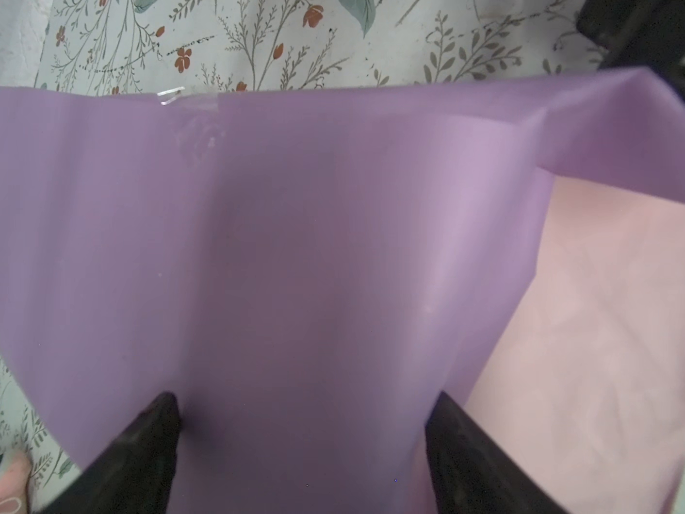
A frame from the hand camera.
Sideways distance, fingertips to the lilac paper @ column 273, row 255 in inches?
left by 0.3 inches
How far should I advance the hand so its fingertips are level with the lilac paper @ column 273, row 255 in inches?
around 0.3 inches
